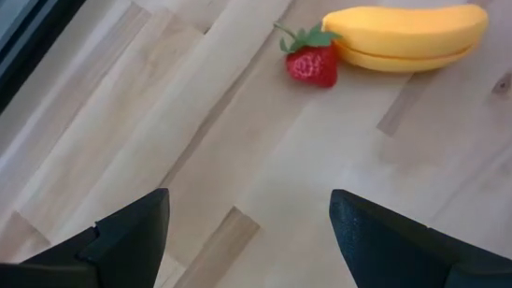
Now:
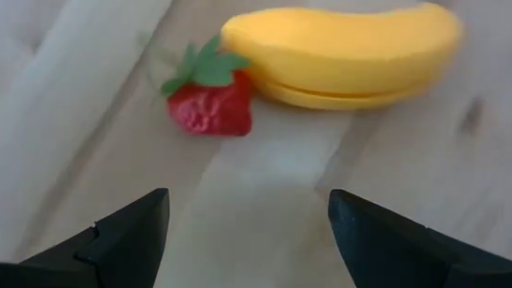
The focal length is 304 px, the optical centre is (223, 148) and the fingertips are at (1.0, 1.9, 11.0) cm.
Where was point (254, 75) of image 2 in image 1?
[342, 46]
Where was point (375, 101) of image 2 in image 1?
[424, 63]
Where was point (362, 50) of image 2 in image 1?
[415, 29]
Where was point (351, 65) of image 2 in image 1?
[407, 38]
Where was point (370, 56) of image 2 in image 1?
[420, 32]
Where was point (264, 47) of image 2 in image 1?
[350, 28]
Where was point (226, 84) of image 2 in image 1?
[327, 46]
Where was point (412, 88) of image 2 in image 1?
[451, 55]
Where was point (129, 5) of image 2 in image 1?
[266, 2]
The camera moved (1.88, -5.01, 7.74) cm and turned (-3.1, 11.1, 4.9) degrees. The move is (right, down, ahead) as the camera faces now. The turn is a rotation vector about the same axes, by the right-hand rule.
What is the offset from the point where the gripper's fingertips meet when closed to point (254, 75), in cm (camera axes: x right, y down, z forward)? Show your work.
In image 1: (342, 46)
Lens distortion: small
Corrected for the turn = (342, 46) rotated by (3.1, -11.1, -4.9) degrees = (271, 26)
Disparity in y = 26 - 75 = -49 px
Pixels from centre = 26 - 148 = -122 px
Depth = (focal length · move down - pixels from centre · move ahead) / disparity = (304 · (-5.01) - (-122) · 7.74) / (-49) = (-1523.04 - (-944.28)) / (-49) = -578.76 / (-49) = 11.8 cm
Right of the camera = (x - centre x) · depth / focal length = (254 - 223) · 11.8 / 304 = 1.2 cm
Down from the camera = (y - centre y) · depth / focal length = (75 - 148) · 11.8 / 304 = -2.8 cm
From the fingertips = (right, down, depth) - fingertips = (1.2, -2.8, 11.8) - (1.0, 1.9, 11.0) = (0.2, -4.7, 0.8) cm
Between the fingers? no
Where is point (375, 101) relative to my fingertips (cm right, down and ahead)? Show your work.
In image 1: (424, 63)
Lens distortion: small
Corrected for the turn = (424, 63) rotated by (3.1, -11.1, -4.9) degrees = (343, 41)
Disparity in y = 41 - 101 = -60 px
Pixels from centre = 41 - 148 = -107 px
Depth = (focal length · move down - pixels from centre · move ahead) / disparity = (304 · (-5.01) - (-107) · 7.74) / (-60) = (-1523.04 - (-828.18)) / (-60) = -694.86 / (-60) = 11.6 cm
Right of the camera = (x - centre x) · depth / focal length = (375 - 223) · 11.6 / 304 = 5.8 cm
Down from the camera = (y - centre y) · depth / focal length = (101 - 148) · 11.6 / 304 = -1.8 cm
From the fingertips = (right, down, depth) - fingertips = (5.8, -1.8, 11.6) - (1.0, 1.9, 11.0) = (4.8, -3.7, 0.6) cm
Between the fingers? no
